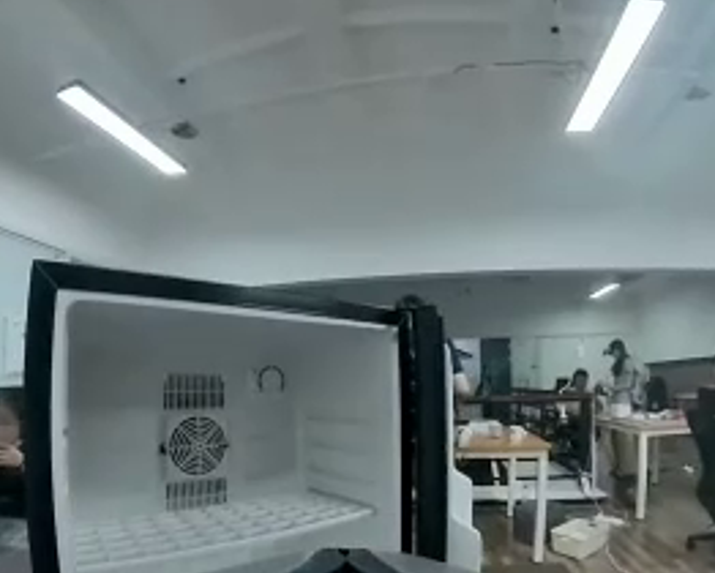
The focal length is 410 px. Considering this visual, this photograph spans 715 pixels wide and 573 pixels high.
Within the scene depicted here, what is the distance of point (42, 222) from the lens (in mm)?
3100

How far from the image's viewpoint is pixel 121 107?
3189mm

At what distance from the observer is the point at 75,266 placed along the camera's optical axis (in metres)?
0.295

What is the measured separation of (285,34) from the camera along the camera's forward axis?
2.963 m

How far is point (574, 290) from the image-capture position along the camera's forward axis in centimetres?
415.8

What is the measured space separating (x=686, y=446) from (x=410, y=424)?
4.372 m

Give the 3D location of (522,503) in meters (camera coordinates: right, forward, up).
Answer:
(1.364, 2.937, -1.719)

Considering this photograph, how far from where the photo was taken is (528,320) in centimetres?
421.2

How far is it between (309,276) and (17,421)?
265.7 centimetres

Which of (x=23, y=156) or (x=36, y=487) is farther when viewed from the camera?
(x=23, y=156)

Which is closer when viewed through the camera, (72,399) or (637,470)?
(72,399)

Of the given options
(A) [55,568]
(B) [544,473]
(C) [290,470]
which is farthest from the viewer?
(B) [544,473]

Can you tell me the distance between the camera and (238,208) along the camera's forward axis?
13.315ft

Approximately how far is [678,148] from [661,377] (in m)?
2.316

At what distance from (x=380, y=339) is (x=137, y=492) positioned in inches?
14.76

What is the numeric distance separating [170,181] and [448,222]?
2920mm

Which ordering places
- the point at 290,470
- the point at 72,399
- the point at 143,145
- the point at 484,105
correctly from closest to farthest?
1. the point at 72,399
2. the point at 290,470
3. the point at 143,145
4. the point at 484,105

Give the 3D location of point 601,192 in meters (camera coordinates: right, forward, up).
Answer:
(2.199, 3.492, 0.902)

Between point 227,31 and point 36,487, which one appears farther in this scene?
point 227,31

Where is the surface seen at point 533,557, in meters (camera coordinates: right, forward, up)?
(1.105, 2.088, -1.622)

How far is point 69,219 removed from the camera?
3.398 m

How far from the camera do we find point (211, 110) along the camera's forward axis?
3593 millimetres

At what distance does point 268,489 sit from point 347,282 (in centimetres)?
328.3
